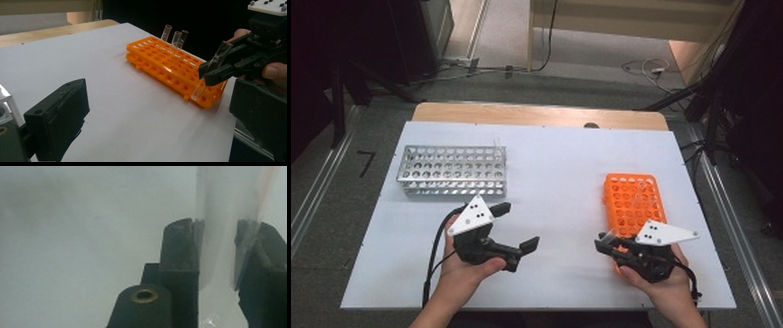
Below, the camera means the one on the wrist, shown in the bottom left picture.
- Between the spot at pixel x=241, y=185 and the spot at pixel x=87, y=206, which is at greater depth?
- Looking at the spot at pixel x=241, y=185 and the spot at pixel x=87, y=206, the one further back is the spot at pixel x=87, y=206.
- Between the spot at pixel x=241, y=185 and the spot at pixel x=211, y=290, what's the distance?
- In the real scene, the spot at pixel x=241, y=185 and the spot at pixel x=211, y=290 are separated by 37 mm, point to point.
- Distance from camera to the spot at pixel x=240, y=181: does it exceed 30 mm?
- yes
